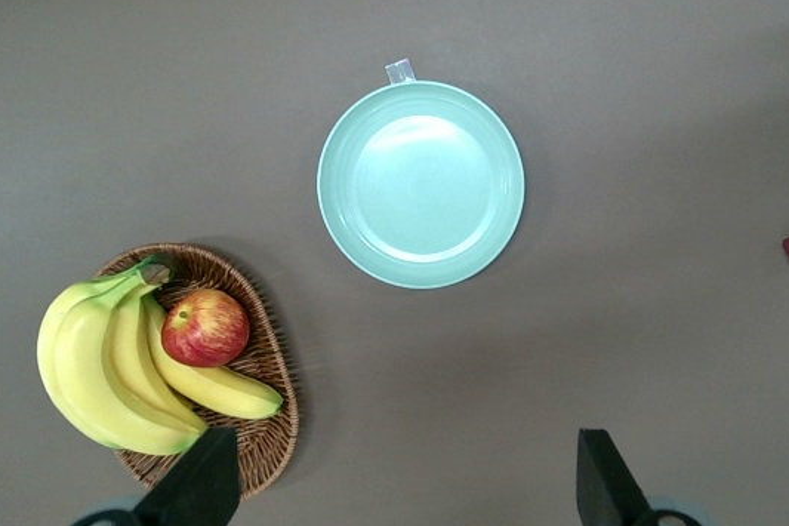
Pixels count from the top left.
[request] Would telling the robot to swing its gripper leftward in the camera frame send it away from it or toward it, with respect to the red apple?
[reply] toward it
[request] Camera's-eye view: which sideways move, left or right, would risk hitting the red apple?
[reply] left
